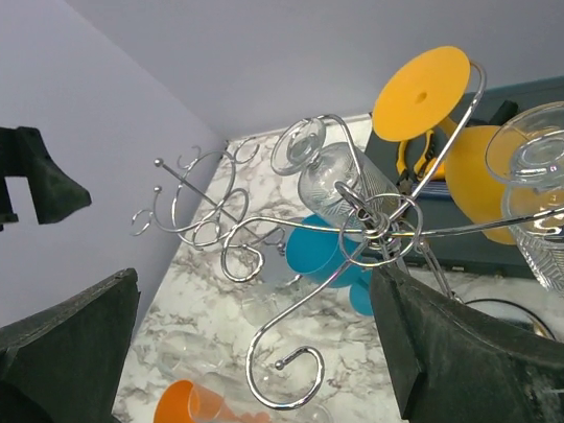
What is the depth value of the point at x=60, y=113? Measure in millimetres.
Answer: Its depth is about 845 mm.
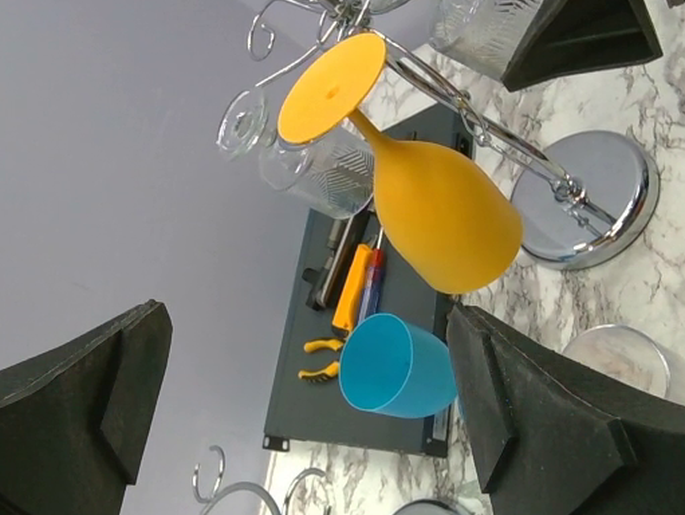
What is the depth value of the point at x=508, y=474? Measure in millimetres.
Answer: Its depth is about 106 mm.
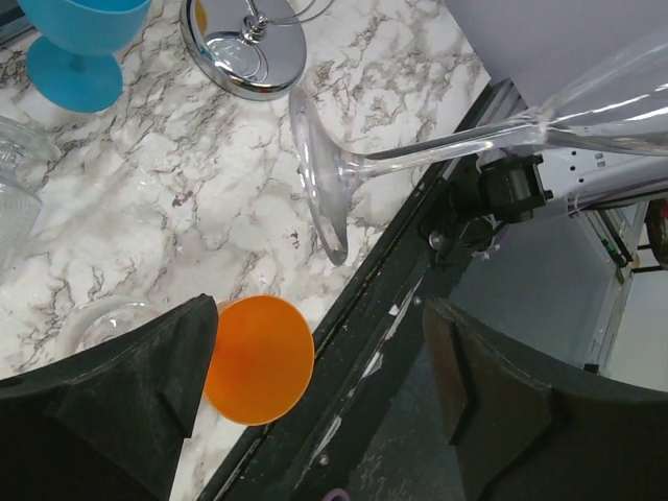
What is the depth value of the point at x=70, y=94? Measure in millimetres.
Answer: Its depth is about 367 mm.
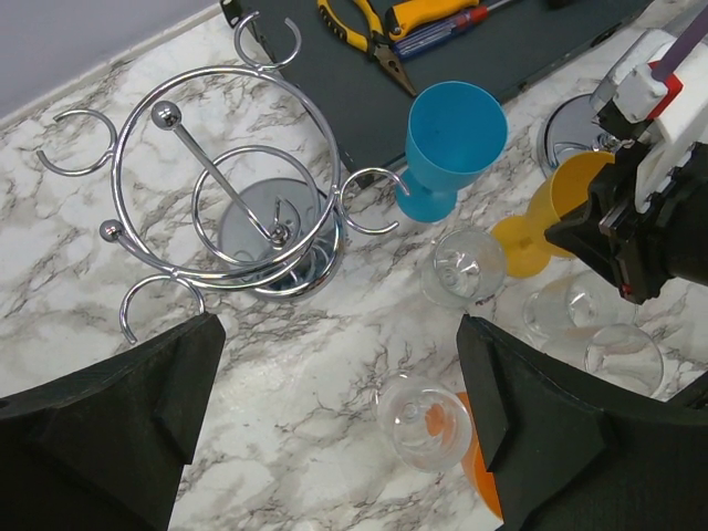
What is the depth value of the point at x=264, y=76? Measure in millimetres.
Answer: Its depth is about 290 mm.
